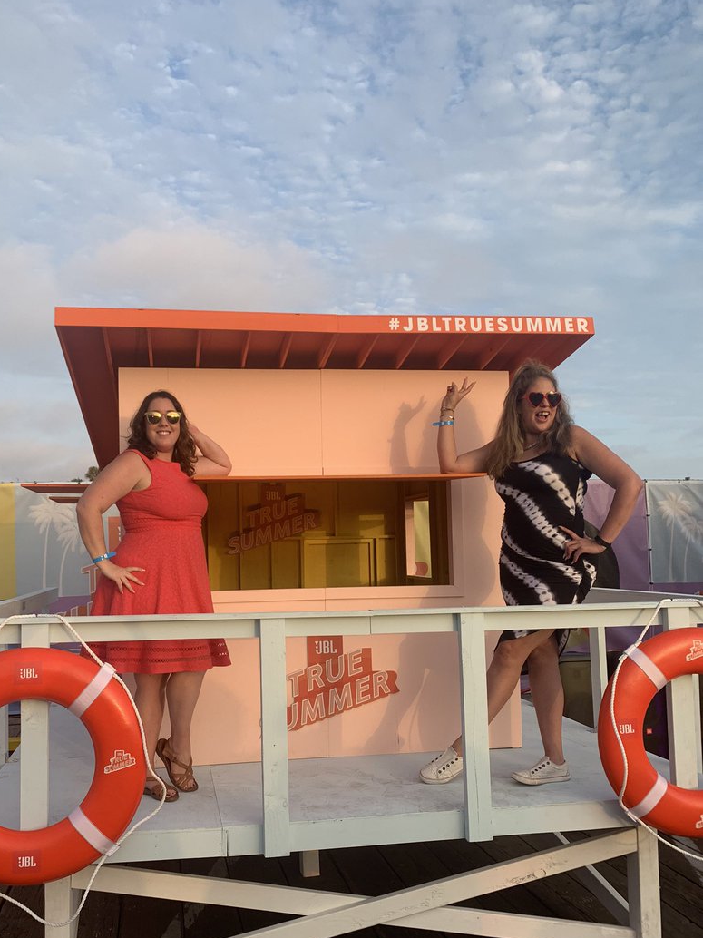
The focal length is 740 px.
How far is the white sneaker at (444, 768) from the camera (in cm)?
283.4
